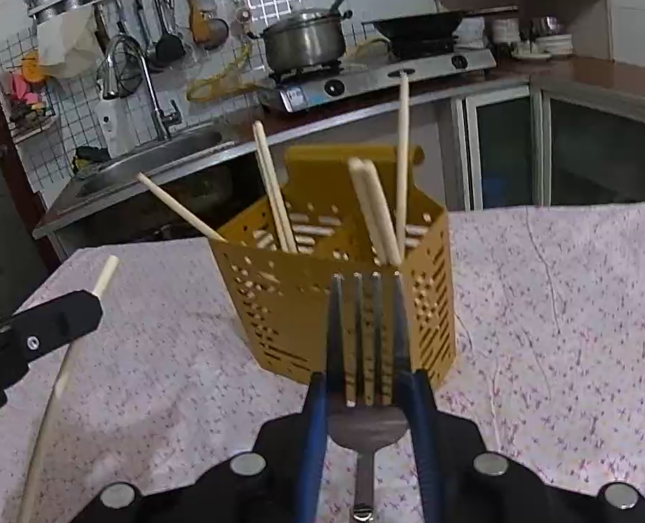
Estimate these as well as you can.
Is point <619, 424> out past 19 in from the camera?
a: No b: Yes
a
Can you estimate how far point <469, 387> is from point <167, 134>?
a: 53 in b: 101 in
a
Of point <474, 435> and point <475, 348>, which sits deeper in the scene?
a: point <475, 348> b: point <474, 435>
a
